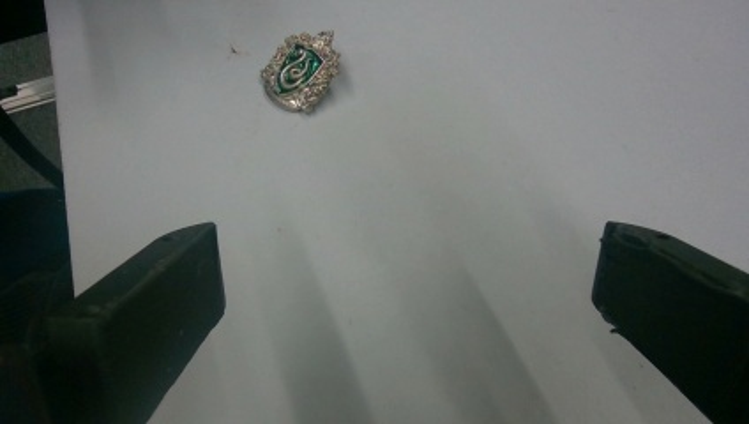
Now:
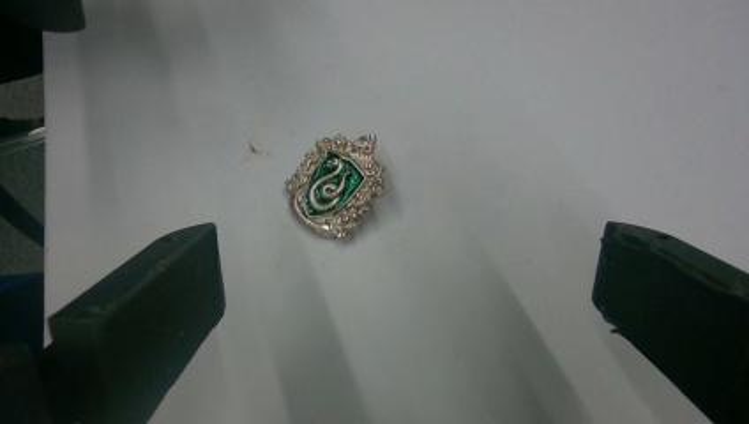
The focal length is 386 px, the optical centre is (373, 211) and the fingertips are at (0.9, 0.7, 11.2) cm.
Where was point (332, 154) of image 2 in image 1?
[298, 46]
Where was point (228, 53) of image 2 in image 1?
out of view
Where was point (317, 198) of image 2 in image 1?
[285, 79]
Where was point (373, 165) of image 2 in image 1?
[330, 52]
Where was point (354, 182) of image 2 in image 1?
[315, 66]
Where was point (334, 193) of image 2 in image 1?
[299, 74]
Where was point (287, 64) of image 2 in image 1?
out of view
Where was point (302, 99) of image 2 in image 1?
[275, 13]
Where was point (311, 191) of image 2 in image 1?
[281, 74]
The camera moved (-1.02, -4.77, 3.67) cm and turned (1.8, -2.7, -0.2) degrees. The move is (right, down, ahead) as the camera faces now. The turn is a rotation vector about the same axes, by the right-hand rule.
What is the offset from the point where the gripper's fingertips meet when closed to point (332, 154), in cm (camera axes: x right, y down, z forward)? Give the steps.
In image 1: (298, 46)
Lens distortion: small
Without the rotation = (298, 46) rotated by (-1.8, 2.7, 0.2) degrees = (318, 61)
Shift in y = 61 - 154 = -93 px
Pixels from centre = 61 - 211 = -150 px
Depth = (focal length * move down - pixels from centre * move ahead) / shift = (386 * (-4.77) - (-150) * 3.67) / (-93) = (-1841.22 - (-550.5)) / (-93) = -1290.72 / (-93) = 13.9 cm
Right of the camera = (x - centre x) * depth / focal length = (332 - 373) * 13.9 / 386 = -1.5 cm
Down from the camera = (y - centre y) * depth / focal length = (154 - 211) * 13.9 / 386 = -2.1 cm
From the fingertips = (right, down, depth) - fingertips = (-1.5, -2.1, 13.9) - (0.9, 0.7, 11.2) = (-2.4, -2.8, 2.7) cm
Would closing now pinch that exact spot? no
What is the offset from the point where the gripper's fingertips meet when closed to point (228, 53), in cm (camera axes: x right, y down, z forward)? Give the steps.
In image 1: out of view, so can't triangulate
Estimated depth ~ 18.6 cm
Right of the camera = (x - centre x) * depth / focal length = (228 - 373) * 18.6 / 386 = -7.0 cm
Down from the camera = (y - centre y) * depth / focal length = (53 - 211) * 18.6 / 386 = -7.6 cm
From the fingertips = (right, down, depth) - fingertips = (-7.0, -7.6, 18.6) - (0.9, 0.7, 11.2) = (-7.9, -8.3, 7.4) cm
Would closing now pinch that exact spot? no
